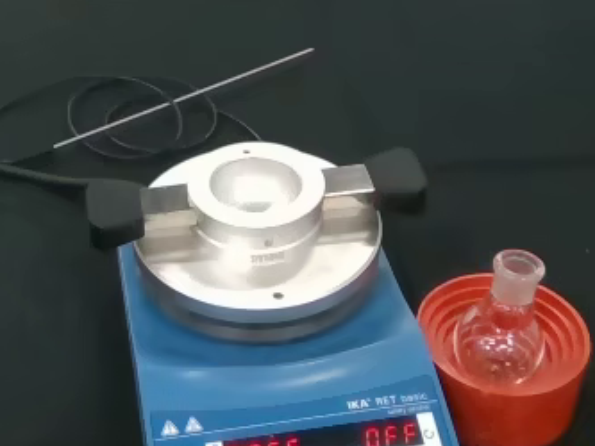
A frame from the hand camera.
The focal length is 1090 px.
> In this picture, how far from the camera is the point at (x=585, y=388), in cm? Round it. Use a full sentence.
The range from the camera to the point at (x=585, y=388) is 66cm.
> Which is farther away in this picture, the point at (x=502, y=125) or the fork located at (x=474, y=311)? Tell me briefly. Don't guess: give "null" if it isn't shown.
null
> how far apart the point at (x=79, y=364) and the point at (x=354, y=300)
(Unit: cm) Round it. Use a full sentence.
The estimated distance from the point at (x=354, y=300) to the point at (x=79, y=364) is 17cm.
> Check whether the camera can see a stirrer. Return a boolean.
True
